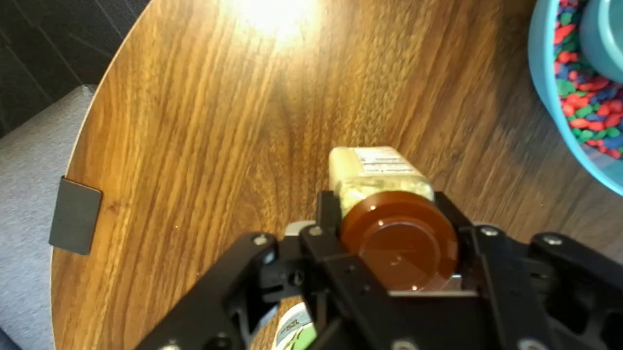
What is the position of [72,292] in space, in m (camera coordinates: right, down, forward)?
(-0.173, 0.083, 0.256)

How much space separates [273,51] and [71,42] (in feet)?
3.663

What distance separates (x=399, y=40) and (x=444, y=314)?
16.7cm

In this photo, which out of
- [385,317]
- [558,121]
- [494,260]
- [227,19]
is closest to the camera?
[385,317]

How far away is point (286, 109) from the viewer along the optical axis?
220 millimetres

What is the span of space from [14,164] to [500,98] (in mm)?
935

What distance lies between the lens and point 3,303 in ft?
2.755

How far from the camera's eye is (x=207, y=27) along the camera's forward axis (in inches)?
8.15

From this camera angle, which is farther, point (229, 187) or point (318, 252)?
point (229, 187)

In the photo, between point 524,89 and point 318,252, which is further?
point 524,89

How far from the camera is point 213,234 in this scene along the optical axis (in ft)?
0.799

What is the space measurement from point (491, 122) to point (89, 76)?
118.6 cm

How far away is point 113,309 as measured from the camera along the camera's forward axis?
0.855 ft

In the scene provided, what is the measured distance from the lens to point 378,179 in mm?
150

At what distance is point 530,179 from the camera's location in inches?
9.18

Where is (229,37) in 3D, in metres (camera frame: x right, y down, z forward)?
(-0.049, -0.081, 0.209)

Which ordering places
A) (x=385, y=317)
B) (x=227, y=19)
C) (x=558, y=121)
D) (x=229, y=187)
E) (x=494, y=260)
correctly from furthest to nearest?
(x=229, y=187) > (x=227, y=19) > (x=558, y=121) > (x=494, y=260) > (x=385, y=317)

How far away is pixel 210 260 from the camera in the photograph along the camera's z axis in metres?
0.249

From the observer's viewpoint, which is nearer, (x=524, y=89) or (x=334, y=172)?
(x=334, y=172)

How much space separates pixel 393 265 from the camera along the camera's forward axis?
13.1 cm

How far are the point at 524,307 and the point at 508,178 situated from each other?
0.174 m

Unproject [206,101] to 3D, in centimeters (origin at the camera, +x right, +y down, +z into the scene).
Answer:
(-6.6, -4.6, 21.9)
